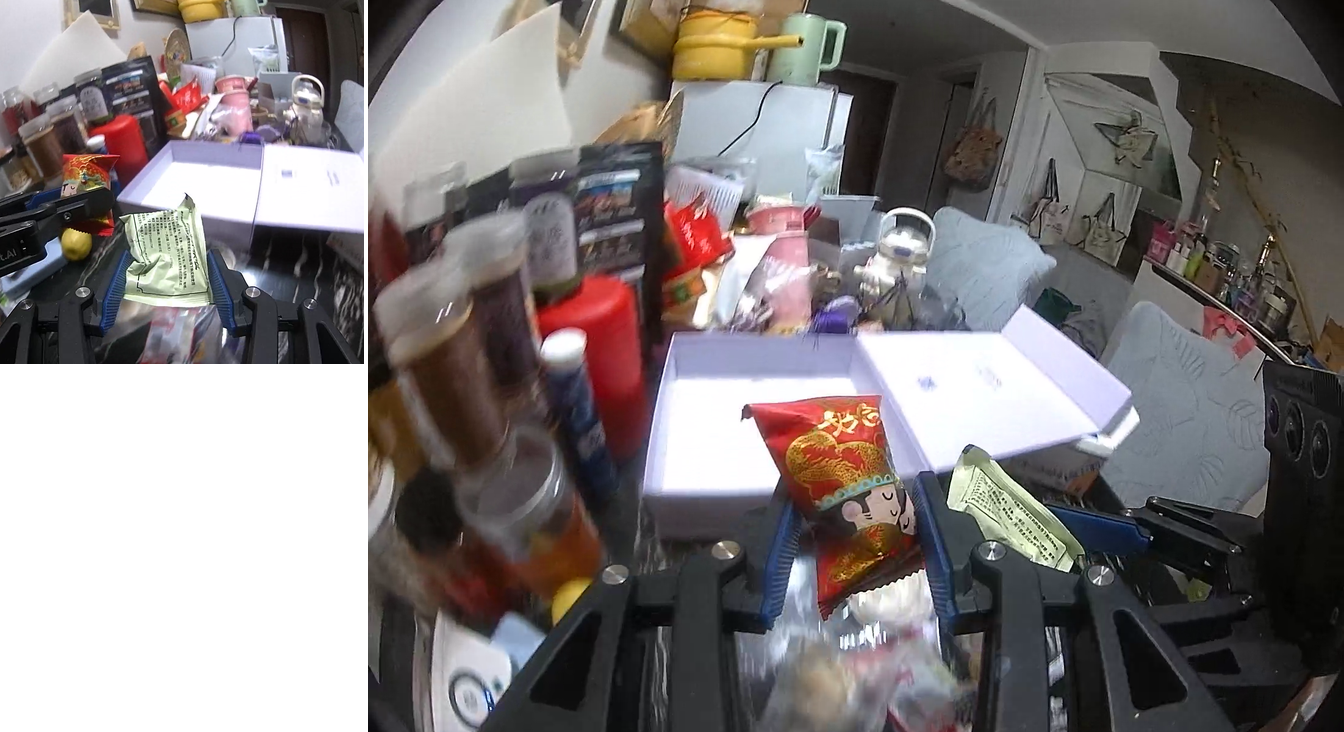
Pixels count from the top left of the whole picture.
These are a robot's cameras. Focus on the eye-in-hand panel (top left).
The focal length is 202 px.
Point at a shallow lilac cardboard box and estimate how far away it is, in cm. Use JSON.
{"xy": [139, 186], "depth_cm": 38.8}
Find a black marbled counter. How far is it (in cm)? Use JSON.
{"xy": [296, 271], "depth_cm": 22.3}
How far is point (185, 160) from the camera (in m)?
0.486
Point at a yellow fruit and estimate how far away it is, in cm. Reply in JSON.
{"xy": [76, 243], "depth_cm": 29.0}
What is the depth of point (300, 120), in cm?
40.2
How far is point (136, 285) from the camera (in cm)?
11.0
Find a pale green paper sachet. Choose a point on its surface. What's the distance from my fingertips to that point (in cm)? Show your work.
Where the fingertips would meet: pixel (169, 255), depth ≈ 12.9 cm
Pale green paper sachet: pixel (169, 258), depth ≈ 11.9 cm
Ahead = object depth - fingertip depth = 11.9 - 12.9 = -1.0 cm
Right of the fingertips ≈ 0.0 cm
Down from the fingertips ≈ -0.1 cm
Distance = √(ahead² + right² + down²) = √((-1.0)² + 0.0² + (-0.1)²) = 1.0 cm
